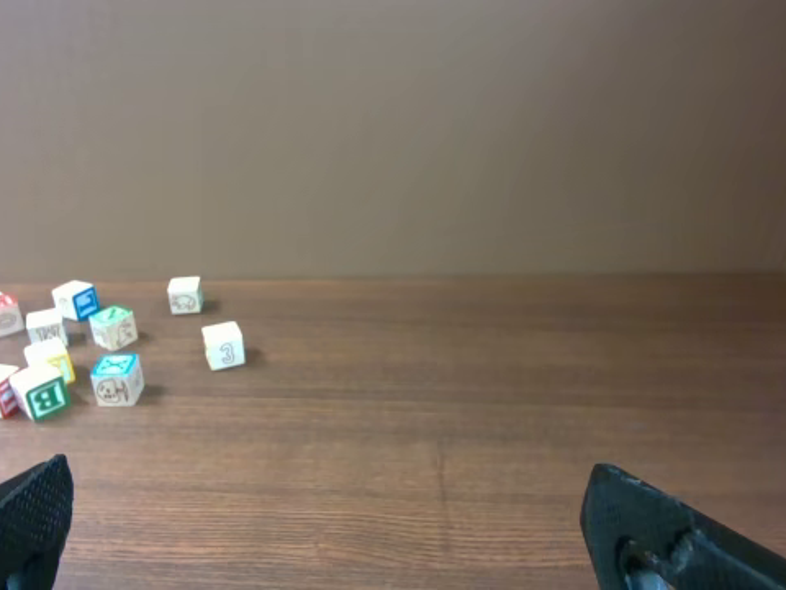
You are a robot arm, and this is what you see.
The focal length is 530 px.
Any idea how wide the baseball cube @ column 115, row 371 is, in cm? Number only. 3.8
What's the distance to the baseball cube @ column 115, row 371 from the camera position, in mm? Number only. 412
